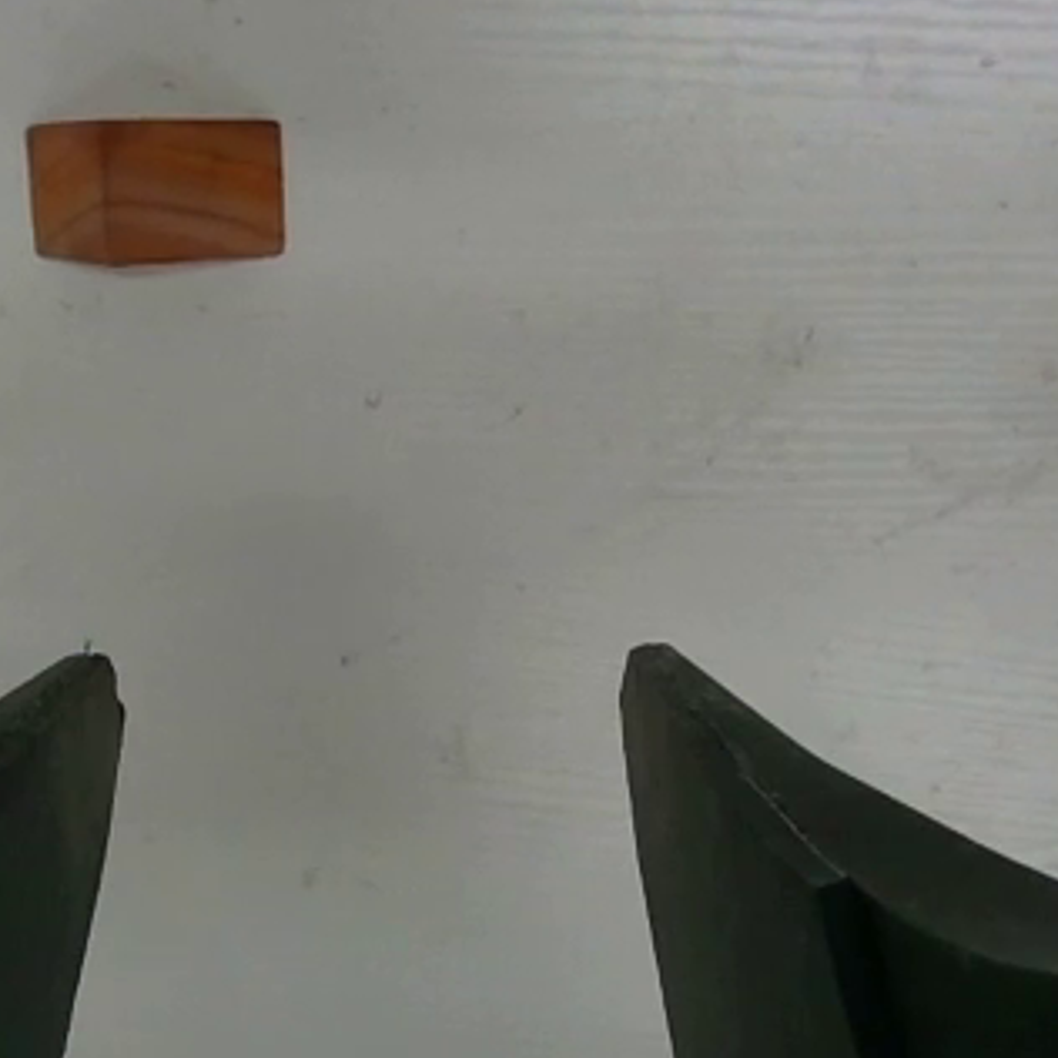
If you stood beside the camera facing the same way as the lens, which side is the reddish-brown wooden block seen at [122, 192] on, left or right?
left
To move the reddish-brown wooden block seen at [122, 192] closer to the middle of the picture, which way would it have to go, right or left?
right
